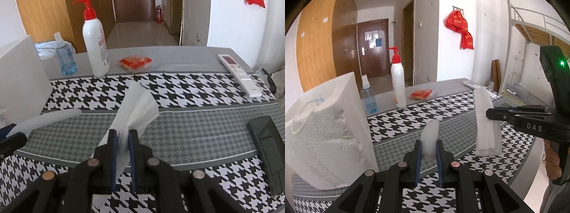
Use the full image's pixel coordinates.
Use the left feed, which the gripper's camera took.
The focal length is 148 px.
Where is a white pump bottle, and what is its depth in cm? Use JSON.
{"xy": [96, 47], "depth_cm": 32.2}
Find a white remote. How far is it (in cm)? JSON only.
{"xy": [238, 74], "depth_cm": 29.2}
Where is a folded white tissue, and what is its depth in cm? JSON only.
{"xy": [137, 108], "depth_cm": 12.7}
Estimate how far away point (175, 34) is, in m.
2.534
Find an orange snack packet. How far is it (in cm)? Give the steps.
Position in the image: (135, 61)
Edge pixels: (119, 63), (150, 63)
Size in the image = 150 - 119 = 31 px
Actual size ≈ 8.3 cm
Distance from the camera = focal length * actual size / size in the image = 148 * 8.3 / 31 = 39.6 cm
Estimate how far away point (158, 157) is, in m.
0.202
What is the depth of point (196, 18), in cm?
126.0
